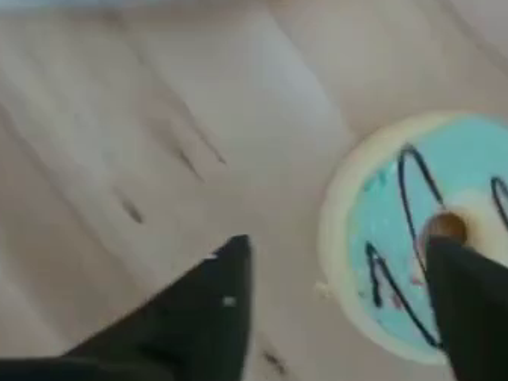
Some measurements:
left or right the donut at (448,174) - Right.
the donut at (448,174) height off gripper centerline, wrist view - 0.2 centimeters up.
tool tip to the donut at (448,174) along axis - 4.5 centimeters.
